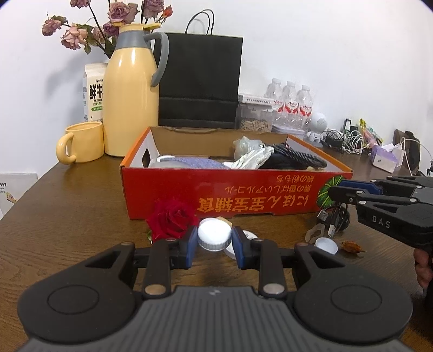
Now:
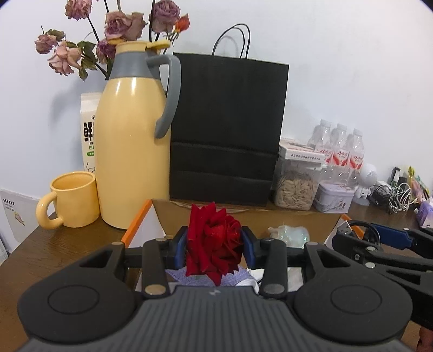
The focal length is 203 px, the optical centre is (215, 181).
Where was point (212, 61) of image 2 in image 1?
[186, 37]
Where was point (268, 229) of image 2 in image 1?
[233, 142]
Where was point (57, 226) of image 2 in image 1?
[71, 162]
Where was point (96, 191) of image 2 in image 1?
[103, 133]
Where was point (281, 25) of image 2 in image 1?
[239, 9]
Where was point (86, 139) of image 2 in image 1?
[91, 97]
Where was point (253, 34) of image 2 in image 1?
[216, 17]
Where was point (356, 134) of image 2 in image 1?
[304, 89]
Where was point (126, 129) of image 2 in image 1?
[131, 80]
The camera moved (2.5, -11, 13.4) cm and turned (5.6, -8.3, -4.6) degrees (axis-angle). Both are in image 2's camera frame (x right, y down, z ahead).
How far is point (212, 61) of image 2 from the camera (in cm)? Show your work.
In image 1: (186, 37)
Lens distortion: too large to triangulate
Depth ~ 37.8 cm
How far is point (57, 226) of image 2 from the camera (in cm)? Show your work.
In image 1: (71, 162)
Lens distortion: too large to triangulate
Depth ~ 27.6 cm
